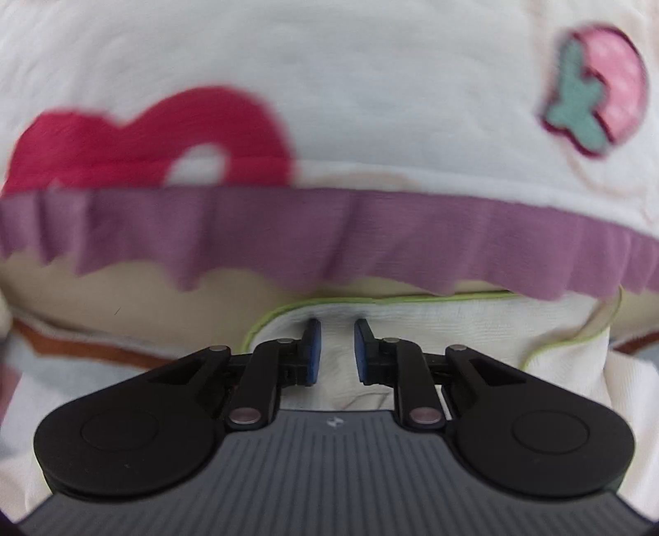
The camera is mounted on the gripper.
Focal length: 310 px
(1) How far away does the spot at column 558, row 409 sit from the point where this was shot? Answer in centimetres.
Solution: About 5.3 cm.
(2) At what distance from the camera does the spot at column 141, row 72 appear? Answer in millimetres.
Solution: About 85 mm.
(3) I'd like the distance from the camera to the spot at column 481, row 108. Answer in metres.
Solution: About 0.096 m.
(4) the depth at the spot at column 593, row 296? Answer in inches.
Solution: About 5.7 in.
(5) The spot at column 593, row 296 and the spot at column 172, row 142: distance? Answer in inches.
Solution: About 9.6 in.
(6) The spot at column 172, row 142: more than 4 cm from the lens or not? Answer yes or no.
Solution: Yes.
